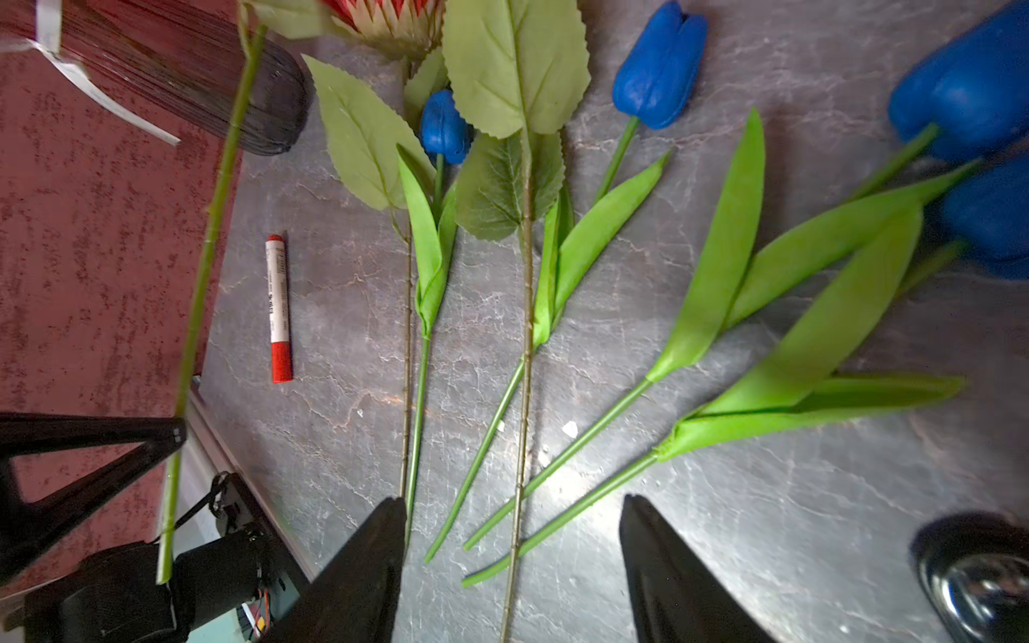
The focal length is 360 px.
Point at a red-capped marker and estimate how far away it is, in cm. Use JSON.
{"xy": [276, 244], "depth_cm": 37.6}
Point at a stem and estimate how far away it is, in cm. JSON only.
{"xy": [645, 384], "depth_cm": 17.3}
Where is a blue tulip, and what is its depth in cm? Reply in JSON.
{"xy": [445, 128], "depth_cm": 23.5}
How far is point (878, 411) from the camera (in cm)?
13.1
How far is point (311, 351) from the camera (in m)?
0.35
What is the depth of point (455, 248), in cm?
25.7
